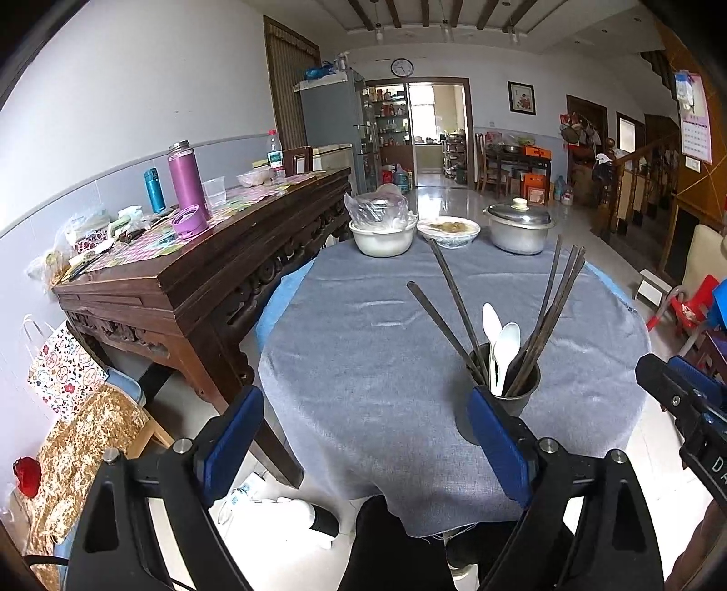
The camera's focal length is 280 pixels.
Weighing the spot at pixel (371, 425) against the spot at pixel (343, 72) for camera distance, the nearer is the spot at pixel (371, 425).
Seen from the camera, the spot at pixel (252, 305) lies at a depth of fifty-six centimetres.
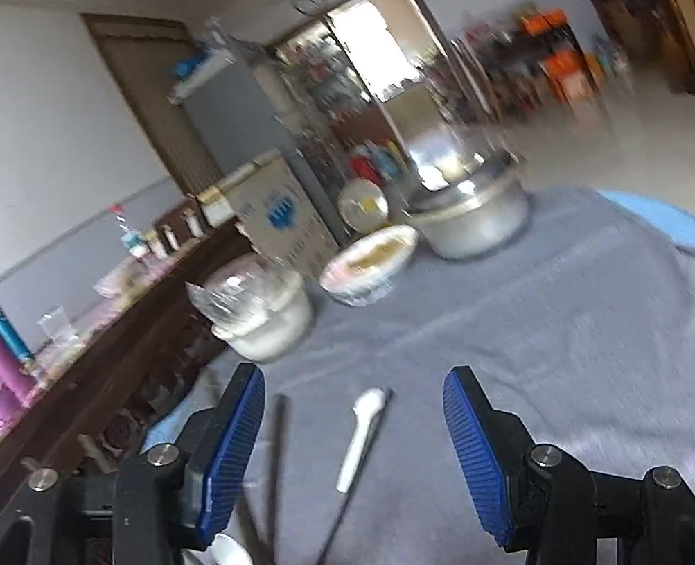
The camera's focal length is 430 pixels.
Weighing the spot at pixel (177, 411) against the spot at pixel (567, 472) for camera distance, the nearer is the spot at pixel (567, 472).
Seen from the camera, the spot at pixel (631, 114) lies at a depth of two hundred thirty-four centimetres.
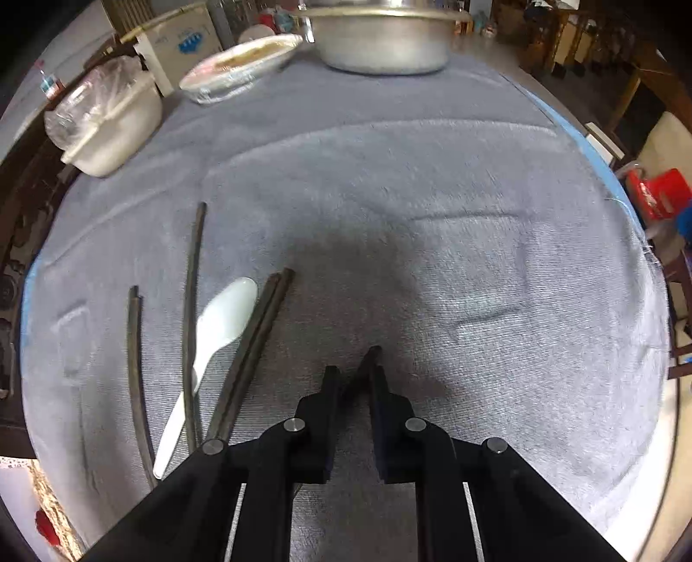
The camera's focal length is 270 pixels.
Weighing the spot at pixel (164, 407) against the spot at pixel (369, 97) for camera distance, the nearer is the spot at pixel (164, 407).
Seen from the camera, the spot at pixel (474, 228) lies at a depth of fourteen centimetres.
